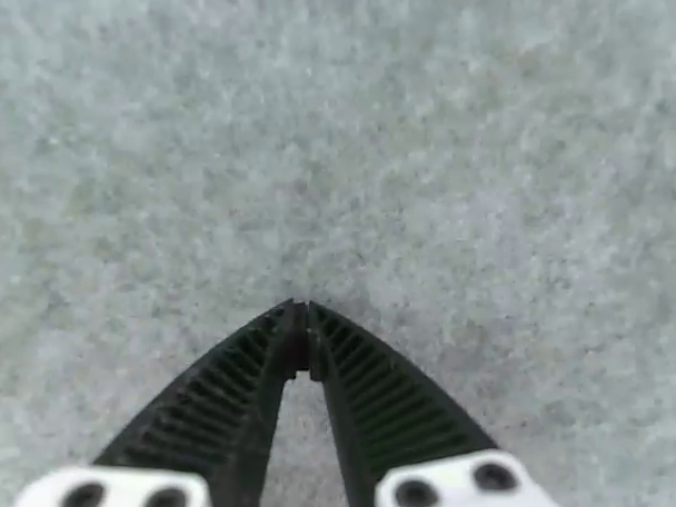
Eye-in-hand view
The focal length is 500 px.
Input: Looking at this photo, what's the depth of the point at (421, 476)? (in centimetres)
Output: Approx. 7.6 centimetres.
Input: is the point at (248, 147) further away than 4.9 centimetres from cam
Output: Yes.
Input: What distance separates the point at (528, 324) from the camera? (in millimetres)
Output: Approx. 129 millimetres.
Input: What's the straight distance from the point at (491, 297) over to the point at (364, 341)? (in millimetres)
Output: Approx. 38 millimetres.
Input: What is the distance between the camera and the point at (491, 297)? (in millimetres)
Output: Approx. 127 millimetres.
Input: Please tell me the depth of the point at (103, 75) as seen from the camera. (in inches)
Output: Approx. 4.3 inches.
